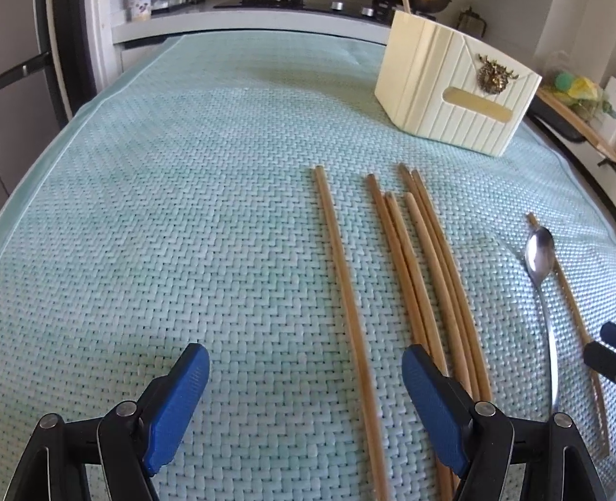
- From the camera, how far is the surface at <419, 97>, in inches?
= 10
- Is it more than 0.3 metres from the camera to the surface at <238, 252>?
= No
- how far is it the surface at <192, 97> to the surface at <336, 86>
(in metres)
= 0.18
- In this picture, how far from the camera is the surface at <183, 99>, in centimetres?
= 28
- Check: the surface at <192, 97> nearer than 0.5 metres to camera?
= Yes
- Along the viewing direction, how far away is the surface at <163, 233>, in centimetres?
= 16
